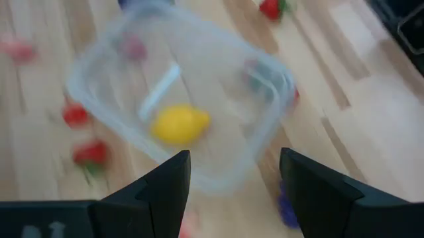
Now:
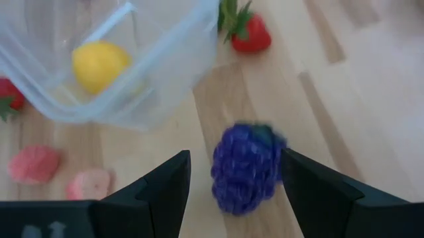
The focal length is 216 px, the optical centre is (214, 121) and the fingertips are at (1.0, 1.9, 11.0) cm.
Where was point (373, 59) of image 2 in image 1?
[370, 106]
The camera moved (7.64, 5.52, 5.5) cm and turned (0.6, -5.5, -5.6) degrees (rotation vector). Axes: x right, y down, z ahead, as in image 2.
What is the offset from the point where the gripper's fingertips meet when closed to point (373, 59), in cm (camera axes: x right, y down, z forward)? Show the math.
Same point in image 1: (370, 106)
Lens distortion: small
With the camera's turn undone = (370, 106) rotated by (-0.6, 5.5, 5.6) degrees = (405, 125)
Shift in y = 125 − 59 = 66 px
Pixels from centre = 125 − 121 = 4 px
Depth = (focal length × move down − pixels from centre × move ahead) / shift = (216 × 5.52 − 4 × 5.5) / 66 = (1192.32 − 22) / 66 = 1170.32 / 66 = 17.7 cm
Right of the camera ≈ 13.3 cm
Down from the camera ≈ -5.1 cm
Offset = (right, down, depth) − fingertips = (13.3, -5.1, 17.7) − (1.0, 1.9, 11.0) = (12.3, -7.0, 6.7) cm
Would closing now pinch that exact spot? no
